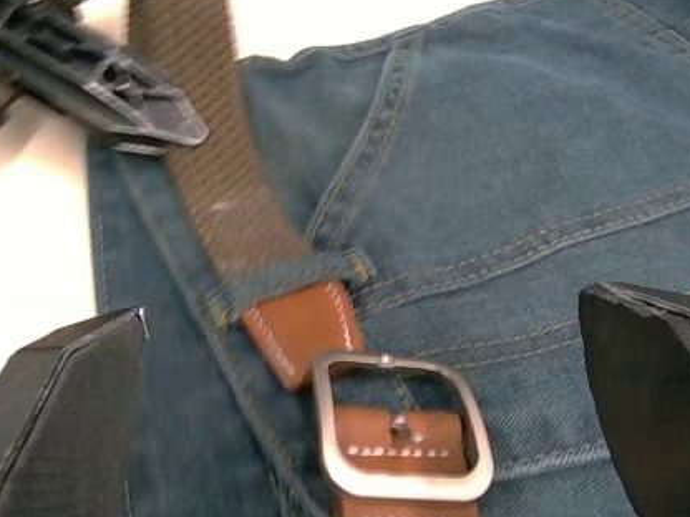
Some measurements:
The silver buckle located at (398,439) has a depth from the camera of 0.16 metres.
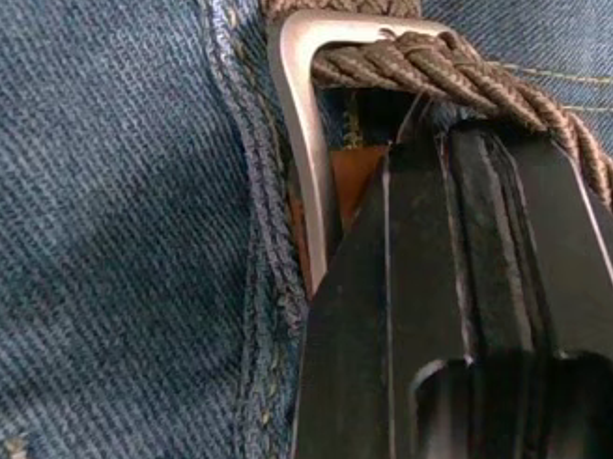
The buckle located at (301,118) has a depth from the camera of 0.09 metres.
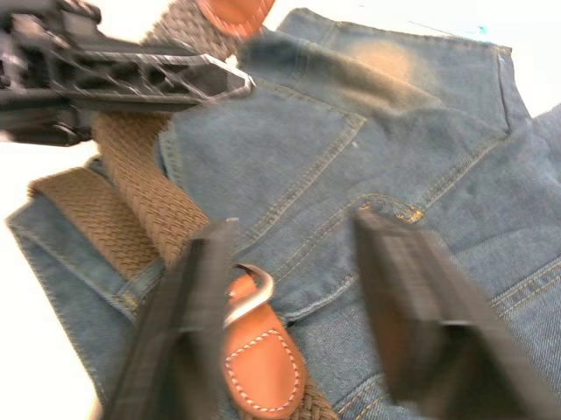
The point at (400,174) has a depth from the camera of 0.27 metres.
